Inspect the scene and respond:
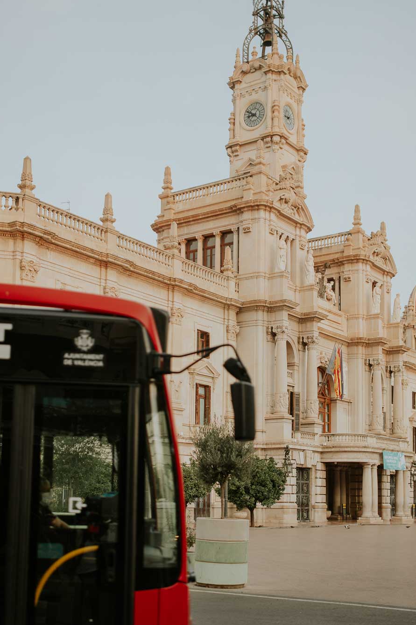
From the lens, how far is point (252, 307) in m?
44.7

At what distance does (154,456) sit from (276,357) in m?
38.6

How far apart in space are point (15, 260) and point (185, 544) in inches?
982

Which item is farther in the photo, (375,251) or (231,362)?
(375,251)

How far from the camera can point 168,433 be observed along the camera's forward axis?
6.33 meters

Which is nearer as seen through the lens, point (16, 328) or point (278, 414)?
point (16, 328)

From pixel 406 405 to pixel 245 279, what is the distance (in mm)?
22731

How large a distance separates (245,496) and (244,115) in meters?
26.6

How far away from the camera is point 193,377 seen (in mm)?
40729

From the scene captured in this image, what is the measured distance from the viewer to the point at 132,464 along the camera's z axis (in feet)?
19.7

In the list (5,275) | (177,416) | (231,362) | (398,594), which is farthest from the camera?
(177,416)

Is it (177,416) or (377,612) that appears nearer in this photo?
(377,612)

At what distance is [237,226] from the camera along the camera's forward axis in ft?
152

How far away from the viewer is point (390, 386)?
59.6 m

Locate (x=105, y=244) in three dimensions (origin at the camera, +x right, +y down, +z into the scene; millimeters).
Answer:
(-4210, -2808, 35262)

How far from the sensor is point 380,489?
177ft

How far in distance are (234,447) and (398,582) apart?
6942 millimetres

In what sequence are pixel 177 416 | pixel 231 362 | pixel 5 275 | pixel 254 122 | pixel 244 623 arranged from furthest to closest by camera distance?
1. pixel 254 122
2. pixel 177 416
3. pixel 5 275
4. pixel 244 623
5. pixel 231 362

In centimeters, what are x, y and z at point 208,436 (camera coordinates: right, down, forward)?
(3, 355, 2462)

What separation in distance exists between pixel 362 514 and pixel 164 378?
152ft

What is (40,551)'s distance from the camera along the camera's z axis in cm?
581

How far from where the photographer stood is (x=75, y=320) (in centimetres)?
621

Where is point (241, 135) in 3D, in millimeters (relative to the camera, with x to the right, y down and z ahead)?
(2107, -11088, 53552)
